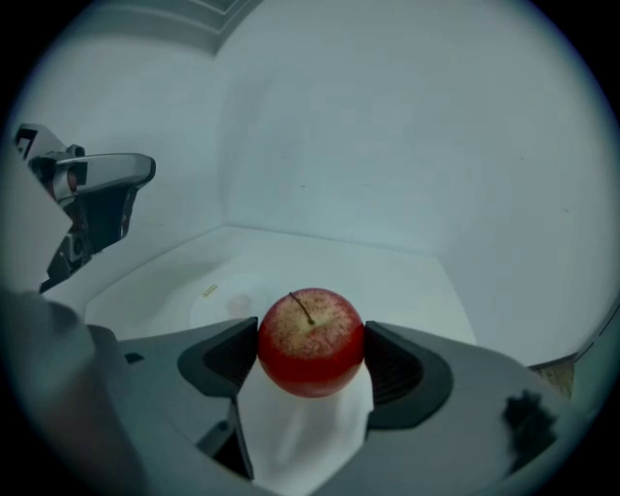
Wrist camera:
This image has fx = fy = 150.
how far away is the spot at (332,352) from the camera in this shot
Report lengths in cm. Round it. Roughly 6 cm.
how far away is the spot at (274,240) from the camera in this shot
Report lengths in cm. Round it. Roughly 43 cm.
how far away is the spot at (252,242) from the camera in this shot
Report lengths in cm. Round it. Roughly 42 cm.
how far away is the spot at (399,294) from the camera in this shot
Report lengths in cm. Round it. Roughly 22 cm.
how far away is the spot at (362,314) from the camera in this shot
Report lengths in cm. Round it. Roughly 20 cm.
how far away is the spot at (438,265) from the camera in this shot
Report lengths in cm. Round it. Roughly 28 cm.
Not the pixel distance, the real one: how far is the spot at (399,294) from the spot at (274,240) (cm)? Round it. Roughly 35 cm in a straight line.
